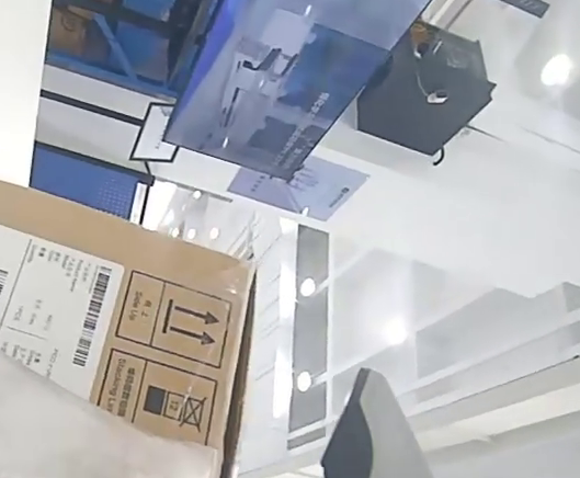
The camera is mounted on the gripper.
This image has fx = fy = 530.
the surface at <490, 291> distance from lens (m): 5.42
distance camera to the surface at <109, 390> (m): 0.19
the surface at <113, 413> / the surface at <490, 291> distance (m): 5.54
